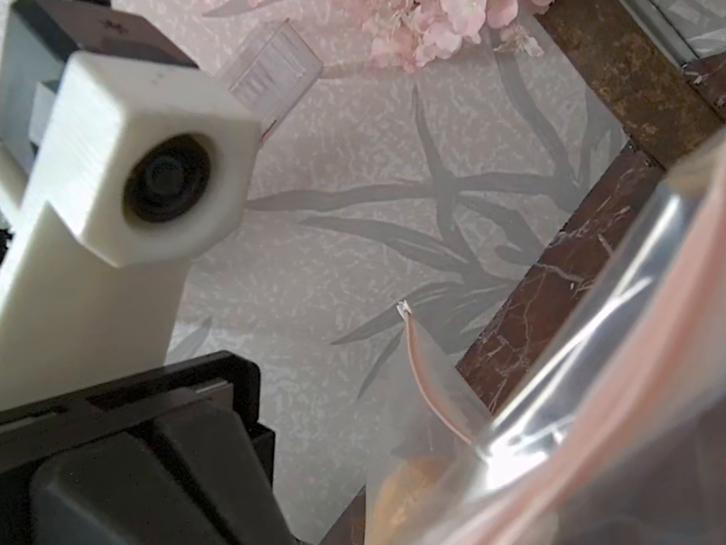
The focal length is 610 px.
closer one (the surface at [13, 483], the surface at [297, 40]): the surface at [13, 483]
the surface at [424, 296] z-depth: 753 mm
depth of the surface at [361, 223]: 729 mm
